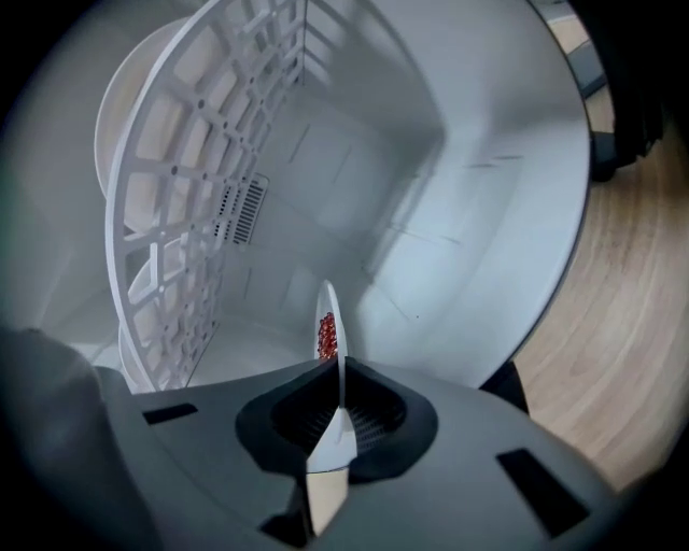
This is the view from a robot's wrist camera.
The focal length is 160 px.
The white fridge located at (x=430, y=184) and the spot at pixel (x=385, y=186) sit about 7.6 cm from each other.
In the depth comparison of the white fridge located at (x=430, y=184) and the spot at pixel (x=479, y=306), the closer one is the spot at pixel (x=479, y=306).
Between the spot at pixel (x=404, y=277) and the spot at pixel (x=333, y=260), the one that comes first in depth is the spot at pixel (x=404, y=277).
